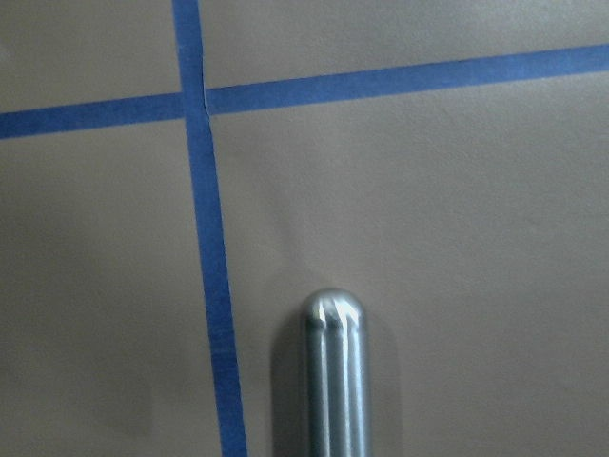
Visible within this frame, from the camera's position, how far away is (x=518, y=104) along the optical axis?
0.530ft

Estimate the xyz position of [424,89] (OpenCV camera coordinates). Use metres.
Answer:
(0.044, -0.052, 0.162)

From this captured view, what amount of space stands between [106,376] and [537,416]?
16.2cm

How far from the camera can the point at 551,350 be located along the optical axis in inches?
6.43

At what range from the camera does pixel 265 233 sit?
0.165 metres

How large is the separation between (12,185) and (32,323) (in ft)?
0.173

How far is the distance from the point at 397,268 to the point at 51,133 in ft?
0.454

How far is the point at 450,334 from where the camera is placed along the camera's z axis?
0.538 feet

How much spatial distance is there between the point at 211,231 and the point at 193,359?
1.91 inches

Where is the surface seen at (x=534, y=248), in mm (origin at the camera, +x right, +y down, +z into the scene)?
(84, 7, 163)

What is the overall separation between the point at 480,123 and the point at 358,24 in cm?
5.7

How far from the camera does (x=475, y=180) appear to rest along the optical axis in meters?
0.163

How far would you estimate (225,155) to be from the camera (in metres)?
0.164

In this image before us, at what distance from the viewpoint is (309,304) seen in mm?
157

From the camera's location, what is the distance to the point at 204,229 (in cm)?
16.5

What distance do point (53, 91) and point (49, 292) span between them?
0.075 meters

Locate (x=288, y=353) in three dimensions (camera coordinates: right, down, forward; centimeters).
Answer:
(-0.6, 4.6, 16.5)

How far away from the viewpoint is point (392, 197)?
0.536 feet
